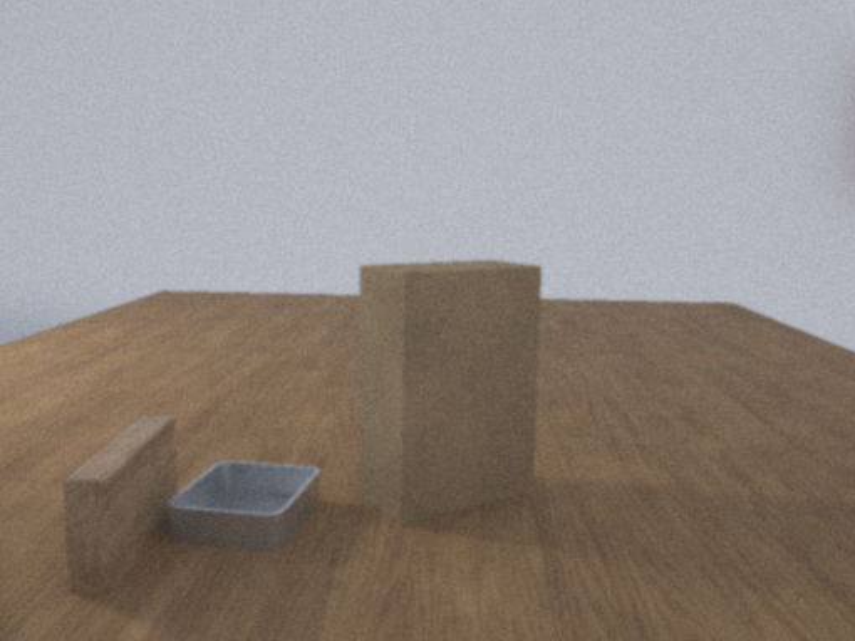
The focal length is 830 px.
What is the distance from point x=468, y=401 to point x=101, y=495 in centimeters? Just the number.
21.4
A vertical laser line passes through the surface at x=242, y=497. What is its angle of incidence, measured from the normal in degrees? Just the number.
2
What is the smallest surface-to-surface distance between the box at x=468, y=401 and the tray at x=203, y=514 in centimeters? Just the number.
2.5
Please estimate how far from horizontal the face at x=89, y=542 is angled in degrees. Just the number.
90
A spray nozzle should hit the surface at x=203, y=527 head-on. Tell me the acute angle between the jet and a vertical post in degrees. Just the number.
90
